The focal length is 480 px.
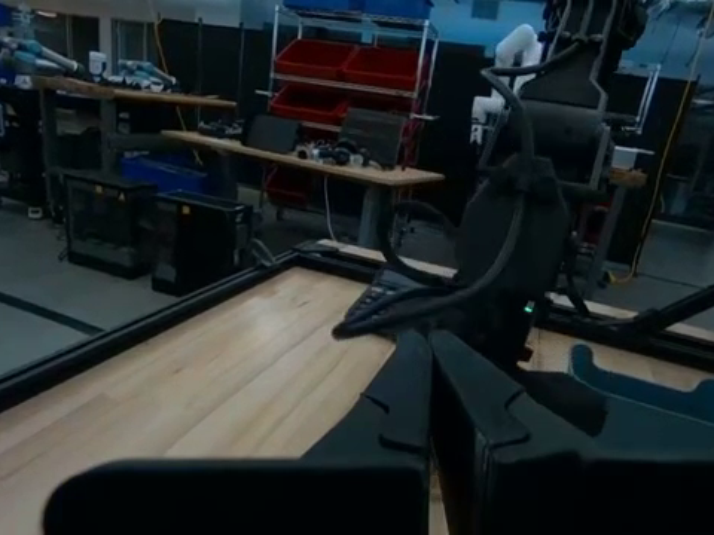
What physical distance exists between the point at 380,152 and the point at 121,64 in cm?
209.1

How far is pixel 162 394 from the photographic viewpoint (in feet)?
1.394

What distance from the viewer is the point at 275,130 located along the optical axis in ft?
10.017

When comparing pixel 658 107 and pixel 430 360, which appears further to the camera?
pixel 658 107

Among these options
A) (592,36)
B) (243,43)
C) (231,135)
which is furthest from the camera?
(243,43)

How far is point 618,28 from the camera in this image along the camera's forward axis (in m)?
0.392

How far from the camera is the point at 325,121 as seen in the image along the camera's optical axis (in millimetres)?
3433

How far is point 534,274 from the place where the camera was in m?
0.263

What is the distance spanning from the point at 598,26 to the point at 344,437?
44.0cm

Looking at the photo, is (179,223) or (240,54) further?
(240,54)

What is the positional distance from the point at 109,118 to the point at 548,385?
3776 millimetres

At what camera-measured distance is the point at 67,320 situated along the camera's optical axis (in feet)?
7.405

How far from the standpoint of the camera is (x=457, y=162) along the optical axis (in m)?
3.523

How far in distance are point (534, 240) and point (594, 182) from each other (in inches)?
3.41

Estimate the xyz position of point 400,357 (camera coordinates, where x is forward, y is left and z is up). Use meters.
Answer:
(0.090, -0.008, -0.017)

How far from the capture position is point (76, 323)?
223.8cm

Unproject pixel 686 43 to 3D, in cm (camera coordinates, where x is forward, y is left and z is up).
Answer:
(376.1, -265.9, 180.7)

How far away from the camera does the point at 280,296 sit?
66.5cm

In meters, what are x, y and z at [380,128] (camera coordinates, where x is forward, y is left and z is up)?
(3.099, -0.151, 0.893)

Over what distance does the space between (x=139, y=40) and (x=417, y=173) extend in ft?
9.808

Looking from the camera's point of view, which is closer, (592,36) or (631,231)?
(592,36)

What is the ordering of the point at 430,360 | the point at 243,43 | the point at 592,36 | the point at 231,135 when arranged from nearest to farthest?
the point at 430,360 < the point at 592,36 < the point at 231,135 < the point at 243,43

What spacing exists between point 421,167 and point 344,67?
2.983ft
